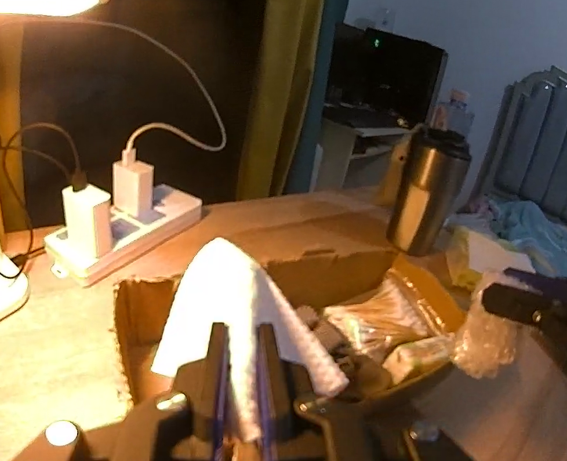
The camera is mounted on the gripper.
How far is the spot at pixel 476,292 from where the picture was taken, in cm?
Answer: Approximately 20.4 cm.
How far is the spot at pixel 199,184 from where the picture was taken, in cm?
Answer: Approximately 102.8 cm.
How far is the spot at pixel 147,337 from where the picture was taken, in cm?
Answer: Approximately 24.9 cm.
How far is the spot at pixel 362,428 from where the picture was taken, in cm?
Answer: Approximately 6.7 cm.
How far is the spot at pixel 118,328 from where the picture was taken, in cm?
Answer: Approximately 19.5 cm.
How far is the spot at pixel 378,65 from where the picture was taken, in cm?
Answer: Approximately 169.7 cm.
